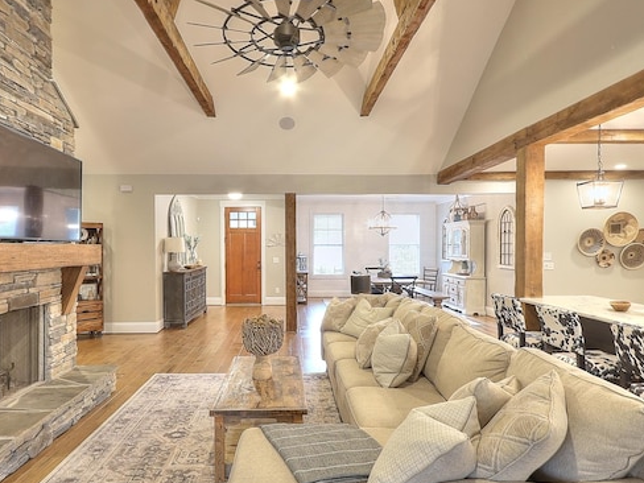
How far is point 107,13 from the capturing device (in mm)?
4615

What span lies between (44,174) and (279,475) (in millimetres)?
3013

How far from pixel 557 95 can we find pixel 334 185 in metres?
3.55

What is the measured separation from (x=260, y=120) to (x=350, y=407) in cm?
443

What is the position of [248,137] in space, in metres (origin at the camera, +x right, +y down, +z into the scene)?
(-1.04, -1.44, 6.34)

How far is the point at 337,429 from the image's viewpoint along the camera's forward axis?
213 centimetres

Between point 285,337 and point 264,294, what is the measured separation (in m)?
3.52

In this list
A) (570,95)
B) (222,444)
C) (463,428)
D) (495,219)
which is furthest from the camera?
(495,219)

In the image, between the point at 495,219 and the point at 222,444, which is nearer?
the point at 222,444

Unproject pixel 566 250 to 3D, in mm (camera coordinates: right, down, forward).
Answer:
(3741, 142, 7237)

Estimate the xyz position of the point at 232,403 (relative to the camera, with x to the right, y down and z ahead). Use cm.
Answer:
(-52, 94, 258)

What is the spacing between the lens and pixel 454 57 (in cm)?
533

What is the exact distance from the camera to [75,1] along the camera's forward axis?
451cm

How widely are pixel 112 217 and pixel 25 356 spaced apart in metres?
3.53

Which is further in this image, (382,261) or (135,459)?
(382,261)

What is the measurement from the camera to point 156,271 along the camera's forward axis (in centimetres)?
691

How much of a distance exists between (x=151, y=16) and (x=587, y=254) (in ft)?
22.3

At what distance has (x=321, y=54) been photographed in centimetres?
326

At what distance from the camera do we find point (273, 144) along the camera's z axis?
6.49 m

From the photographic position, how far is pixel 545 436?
1.41 metres

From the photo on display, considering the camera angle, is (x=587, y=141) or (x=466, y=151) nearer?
(x=587, y=141)

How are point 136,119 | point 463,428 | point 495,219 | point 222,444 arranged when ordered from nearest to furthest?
point 463,428, point 222,444, point 136,119, point 495,219

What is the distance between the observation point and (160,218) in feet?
23.3
